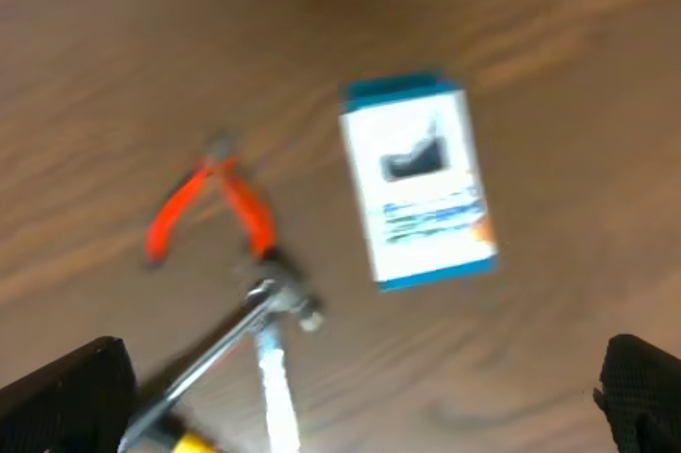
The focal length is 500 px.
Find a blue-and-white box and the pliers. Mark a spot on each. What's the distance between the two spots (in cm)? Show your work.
Blue-and-white box: at (404, 117), depth ≈ 34.2 cm
Pliers: at (216, 165), depth ≈ 35.1 cm
Difference in the image plane ≈ 13.5 cm
Depth difference = 35.1 − 34.2 = 0.9 cm
Distance = √(difference in the image plane² + depth difference²) = √(13.5² + 0.9²) = 13.5 cm
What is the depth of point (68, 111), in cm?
34.9
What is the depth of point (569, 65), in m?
0.379
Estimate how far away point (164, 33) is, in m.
0.360
